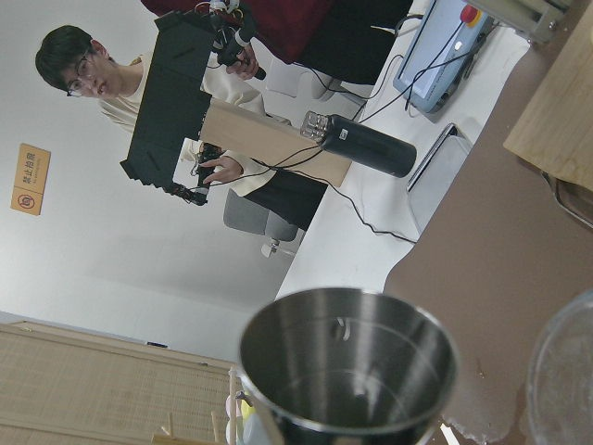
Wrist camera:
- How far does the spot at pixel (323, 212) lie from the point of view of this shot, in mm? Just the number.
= 1232
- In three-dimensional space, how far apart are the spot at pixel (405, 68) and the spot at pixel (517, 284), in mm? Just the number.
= 654
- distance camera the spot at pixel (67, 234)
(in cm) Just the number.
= 244.2
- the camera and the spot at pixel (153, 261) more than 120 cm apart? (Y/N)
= Y
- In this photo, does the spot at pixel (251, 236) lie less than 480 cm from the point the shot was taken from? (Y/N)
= Y
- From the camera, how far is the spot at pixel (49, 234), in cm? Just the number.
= 242.3
